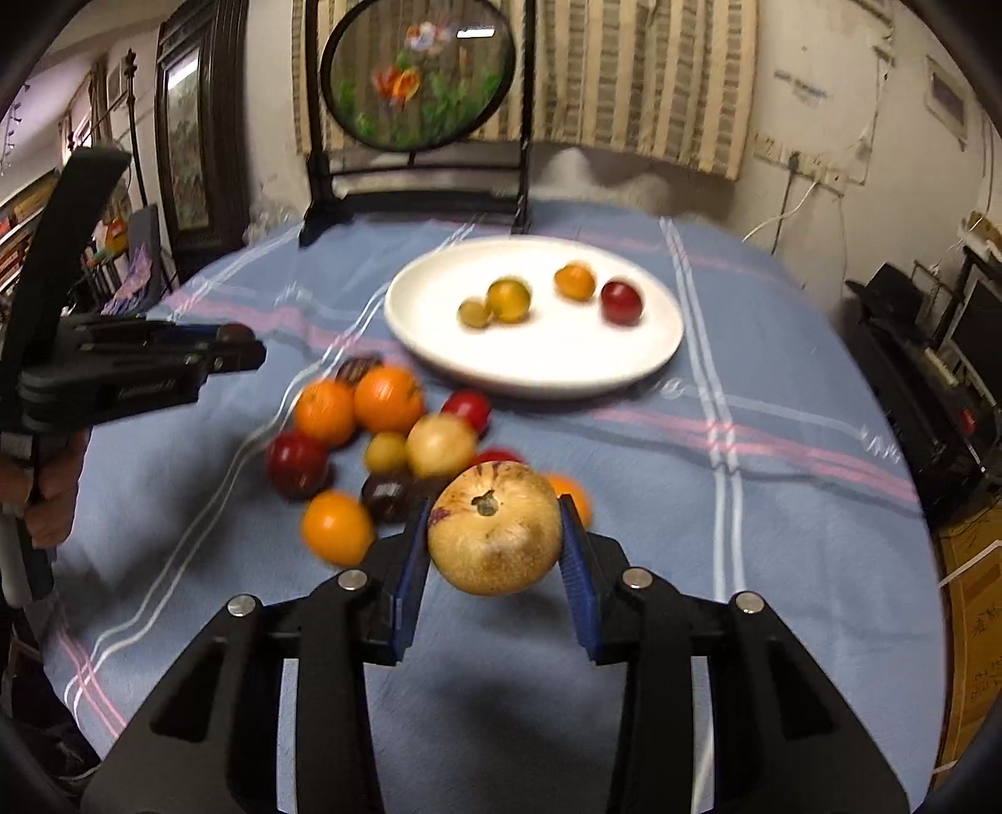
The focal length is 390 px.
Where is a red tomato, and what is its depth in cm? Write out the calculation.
Pixel: (471, 405)
Endpoints: (450, 395), (488, 419)
Span in pixels = √((488 - 450)² + (419 - 395)²) = 45 px
True span ≈ 2.8 cm
Distance from the camera = focal length × true span / span in pixels = 390 × 2.8 / 45 = 24.3 cm
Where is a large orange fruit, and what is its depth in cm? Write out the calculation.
Pixel: (387, 394)
Endpoints: (387, 431), (392, 366)
Span in pixels = √((392 - 387)² + (431 - 366)²) = 65 px
True span ≈ 4.0 cm
Distance from the camera = focal length × true span / span in pixels = 390 × 4.0 / 65 = 24.0 cm
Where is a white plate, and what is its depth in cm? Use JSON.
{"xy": [562, 354], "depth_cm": 29.9}
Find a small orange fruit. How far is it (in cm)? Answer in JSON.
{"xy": [325, 408], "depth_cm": 21.9}
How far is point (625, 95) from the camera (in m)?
0.71
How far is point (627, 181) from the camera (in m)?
0.95
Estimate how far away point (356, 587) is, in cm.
7.1
